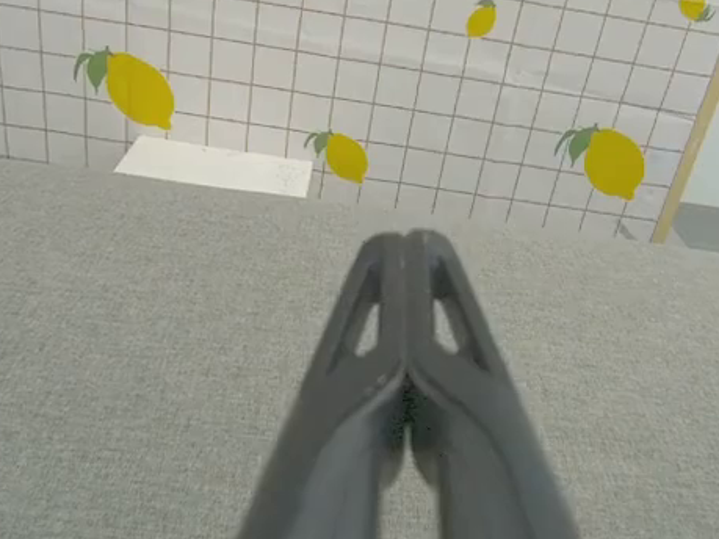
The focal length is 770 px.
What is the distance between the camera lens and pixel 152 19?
0.864 m

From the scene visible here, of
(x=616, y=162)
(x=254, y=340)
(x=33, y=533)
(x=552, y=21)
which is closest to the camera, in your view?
(x=33, y=533)

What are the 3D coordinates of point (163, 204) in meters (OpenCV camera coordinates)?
(-0.108, -0.037, 0.423)

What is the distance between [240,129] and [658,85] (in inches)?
19.84

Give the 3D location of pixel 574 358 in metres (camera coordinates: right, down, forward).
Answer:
(0.095, 0.039, 0.345)

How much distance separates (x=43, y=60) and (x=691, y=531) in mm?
865

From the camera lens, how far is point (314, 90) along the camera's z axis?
907 millimetres

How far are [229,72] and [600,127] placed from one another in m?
0.451

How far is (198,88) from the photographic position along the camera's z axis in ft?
2.992

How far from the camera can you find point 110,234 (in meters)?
0.390

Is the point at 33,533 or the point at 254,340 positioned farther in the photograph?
the point at 254,340

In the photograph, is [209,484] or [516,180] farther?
[516,180]

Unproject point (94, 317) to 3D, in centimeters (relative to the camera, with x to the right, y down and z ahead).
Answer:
(-11.3, 2.0, 33.1)

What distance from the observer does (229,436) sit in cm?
28.2

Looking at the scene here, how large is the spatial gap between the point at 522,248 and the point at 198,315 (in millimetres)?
189

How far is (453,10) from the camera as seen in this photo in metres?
0.849

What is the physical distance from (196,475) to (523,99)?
73.8 cm

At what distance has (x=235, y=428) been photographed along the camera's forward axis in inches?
11.25

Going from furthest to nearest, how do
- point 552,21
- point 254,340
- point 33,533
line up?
point 552,21
point 254,340
point 33,533

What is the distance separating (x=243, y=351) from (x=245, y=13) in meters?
0.634

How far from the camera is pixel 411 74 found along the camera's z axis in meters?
0.892

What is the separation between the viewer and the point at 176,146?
94.4cm

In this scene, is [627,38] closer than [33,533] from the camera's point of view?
No
